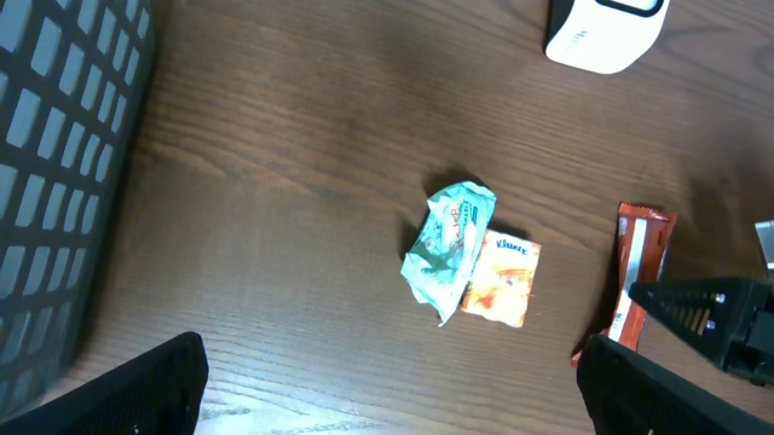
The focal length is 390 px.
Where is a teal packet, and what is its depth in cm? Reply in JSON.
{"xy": [437, 271], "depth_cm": 30.8}
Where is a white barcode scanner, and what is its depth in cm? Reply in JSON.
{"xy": [602, 30], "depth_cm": 34.4}
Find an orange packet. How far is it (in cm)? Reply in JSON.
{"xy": [646, 224], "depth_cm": 37.7}
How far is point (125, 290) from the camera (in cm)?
30.7
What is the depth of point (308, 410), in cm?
32.1
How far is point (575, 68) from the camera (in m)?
0.402
